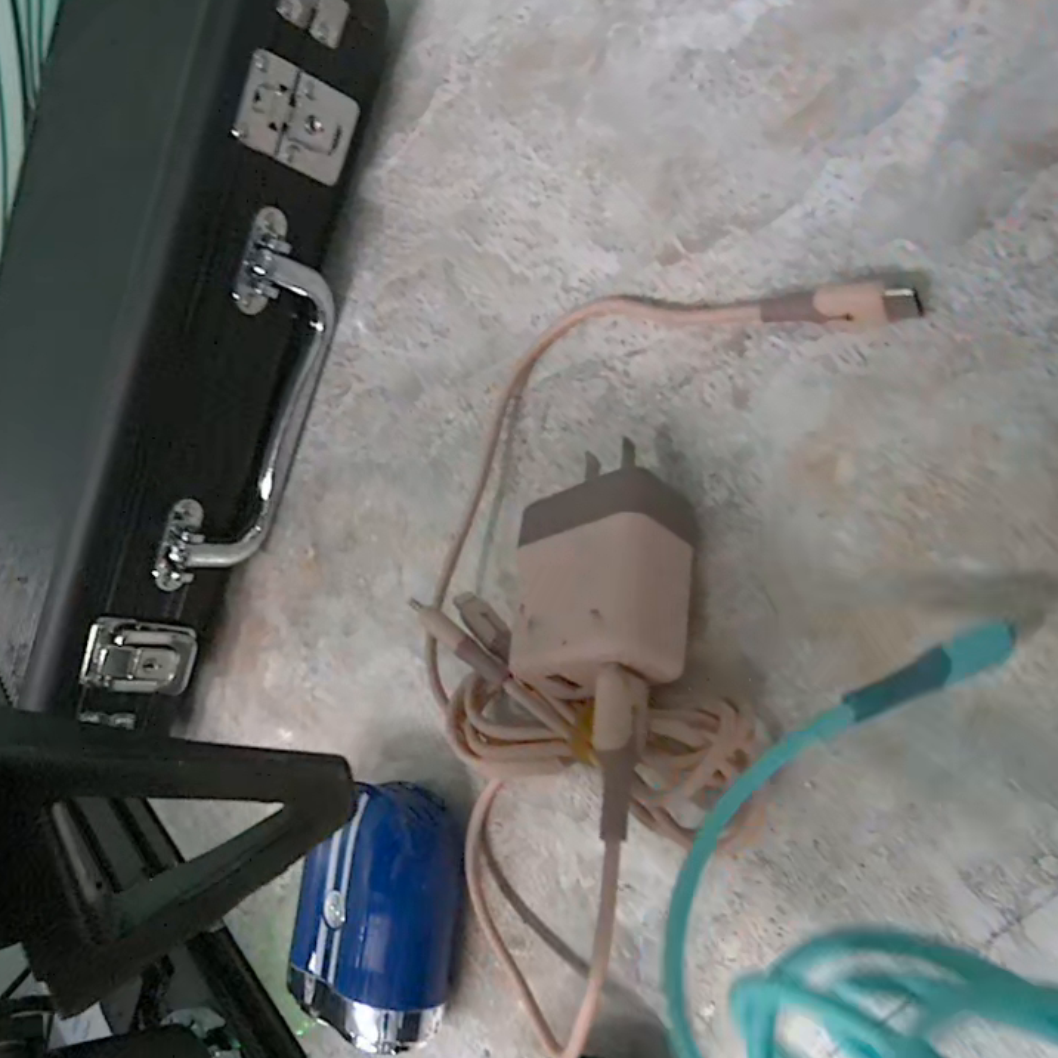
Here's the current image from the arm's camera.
Can the hand, opened 4 inches, get around the blue shaver near (371,909)? Format: JSON -> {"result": true}
What depth would a depth sensor at the camera report for the blue shaver near (371,909) in inches? Format: JSON -> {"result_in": 11.3}
